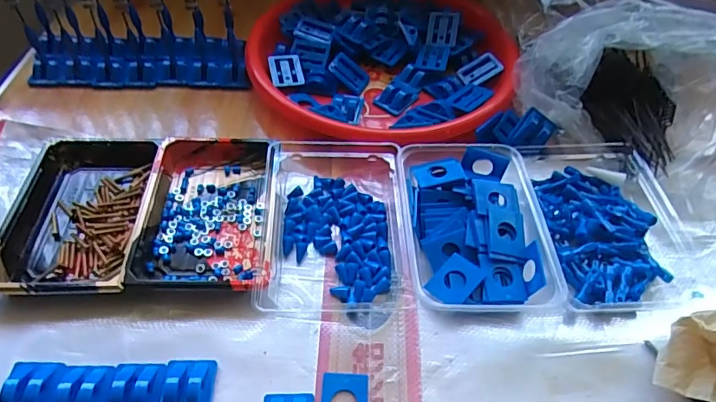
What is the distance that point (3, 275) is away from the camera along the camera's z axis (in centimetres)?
38.7

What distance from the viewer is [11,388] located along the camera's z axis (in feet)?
1.063

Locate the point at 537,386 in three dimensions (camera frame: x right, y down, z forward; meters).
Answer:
(0.128, 0.133, 0.353)

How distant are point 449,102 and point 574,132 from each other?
13.0 centimetres

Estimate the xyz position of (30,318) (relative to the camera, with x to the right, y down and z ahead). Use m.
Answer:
(-0.243, 0.087, 0.367)

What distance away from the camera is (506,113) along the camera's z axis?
502 mm

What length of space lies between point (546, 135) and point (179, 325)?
381 millimetres

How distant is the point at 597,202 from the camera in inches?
17.46

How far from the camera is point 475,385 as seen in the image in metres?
0.352

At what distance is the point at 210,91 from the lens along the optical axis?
560 millimetres

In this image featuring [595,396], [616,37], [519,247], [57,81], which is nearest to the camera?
[595,396]

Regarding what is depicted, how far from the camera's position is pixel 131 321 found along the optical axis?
37.3cm

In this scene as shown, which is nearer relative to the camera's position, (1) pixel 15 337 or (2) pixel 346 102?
(1) pixel 15 337

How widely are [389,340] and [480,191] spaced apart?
0.493ft

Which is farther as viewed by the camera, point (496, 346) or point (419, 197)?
point (419, 197)

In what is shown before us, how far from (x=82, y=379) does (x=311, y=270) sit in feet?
0.583

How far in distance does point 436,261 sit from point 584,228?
0.132 meters

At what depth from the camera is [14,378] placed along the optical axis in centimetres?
33.2

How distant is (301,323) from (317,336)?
17 millimetres

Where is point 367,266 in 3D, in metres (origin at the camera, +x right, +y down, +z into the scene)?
(0.008, 0.054, 0.404)

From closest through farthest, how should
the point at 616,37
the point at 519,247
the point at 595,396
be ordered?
the point at 595,396 → the point at 519,247 → the point at 616,37

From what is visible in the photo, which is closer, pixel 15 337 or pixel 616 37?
pixel 15 337

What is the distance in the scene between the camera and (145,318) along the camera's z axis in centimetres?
37.5
